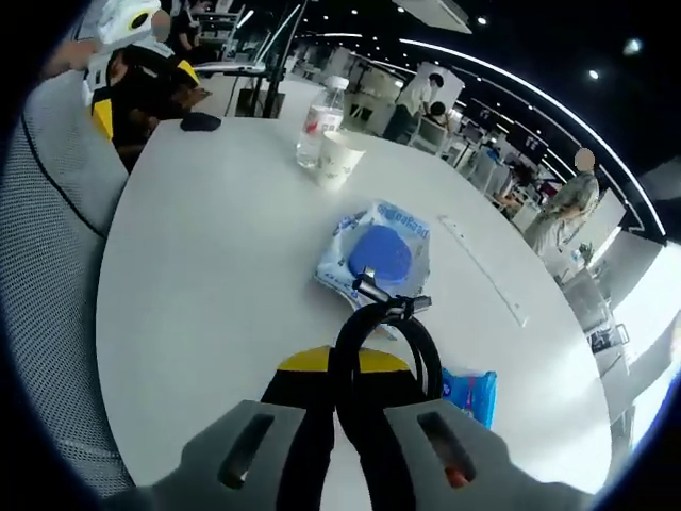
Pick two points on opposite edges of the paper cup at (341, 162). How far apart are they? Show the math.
Actual size ≈ 5.6 cm
Endpoints: (319, 158), (355, 165)
Size in pixels = √((355 - 319)² + (165 - 158)²) = 37 px
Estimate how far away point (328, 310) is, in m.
0.210
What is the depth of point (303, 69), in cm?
391.6
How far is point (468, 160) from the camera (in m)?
3.326
